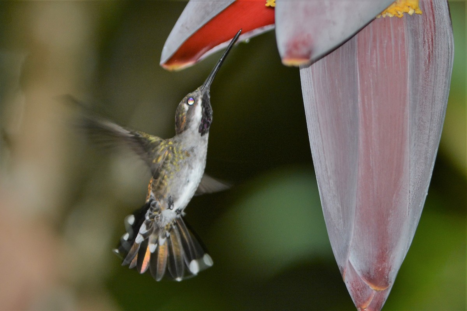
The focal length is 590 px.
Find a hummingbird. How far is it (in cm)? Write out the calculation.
Pixel: (168, 187)
Endpoints: (157, 279), (241, 29)
Span in pixels = sqrt((241 - 157)**2 + (279 - 29)**2) = 264 px
Physical span ~ 11.0 cm
Depth = focal length * physical span / span in pixels = 590 * 11.0 / 264 = 24.6 cm
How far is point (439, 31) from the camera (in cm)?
16.9
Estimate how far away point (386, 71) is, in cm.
16.7
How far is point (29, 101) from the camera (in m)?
0.299
